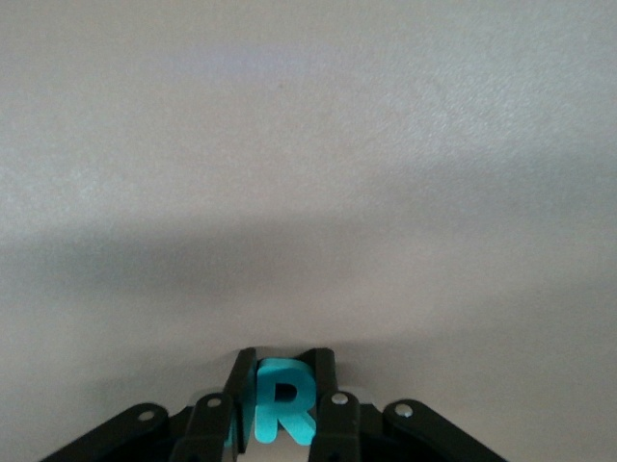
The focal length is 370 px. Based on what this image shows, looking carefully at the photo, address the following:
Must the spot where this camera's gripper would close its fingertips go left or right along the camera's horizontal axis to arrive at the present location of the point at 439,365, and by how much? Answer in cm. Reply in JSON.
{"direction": "right", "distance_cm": 6.5}

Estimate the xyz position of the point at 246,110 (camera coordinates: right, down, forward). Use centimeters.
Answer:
(-2.5, -4.8, 14.5)

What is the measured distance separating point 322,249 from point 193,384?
8.0 cm

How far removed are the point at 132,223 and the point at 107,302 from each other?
0.117 feet

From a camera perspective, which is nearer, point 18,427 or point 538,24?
point 538,24

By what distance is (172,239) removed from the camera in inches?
5.96

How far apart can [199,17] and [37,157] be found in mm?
85

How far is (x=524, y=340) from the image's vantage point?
15.6 centimetres

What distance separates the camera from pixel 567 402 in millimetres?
159

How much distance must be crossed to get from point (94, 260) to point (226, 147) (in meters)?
0.07

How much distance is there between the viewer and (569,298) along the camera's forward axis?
0.15 m

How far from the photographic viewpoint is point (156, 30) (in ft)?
0.47

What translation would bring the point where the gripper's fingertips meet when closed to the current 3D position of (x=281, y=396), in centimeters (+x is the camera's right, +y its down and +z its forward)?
(-0.1, 0.5, -1.6)

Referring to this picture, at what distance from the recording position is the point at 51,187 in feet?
0.49

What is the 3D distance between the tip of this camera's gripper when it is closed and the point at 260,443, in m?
0.03

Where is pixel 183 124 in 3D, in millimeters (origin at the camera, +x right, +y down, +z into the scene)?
(-50, -42, 146)

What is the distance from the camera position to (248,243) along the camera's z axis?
15.2 centimetres

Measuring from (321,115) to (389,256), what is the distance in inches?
2.47

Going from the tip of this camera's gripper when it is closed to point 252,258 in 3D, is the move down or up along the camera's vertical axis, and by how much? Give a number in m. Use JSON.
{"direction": "up", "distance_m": 0.049}

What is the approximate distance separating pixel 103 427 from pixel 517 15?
197 mm

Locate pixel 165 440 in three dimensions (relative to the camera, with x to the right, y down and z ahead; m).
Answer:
(-0.041, 0.059, 0.105)

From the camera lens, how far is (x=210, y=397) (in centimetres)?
11.7

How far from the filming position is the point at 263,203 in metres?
0.15
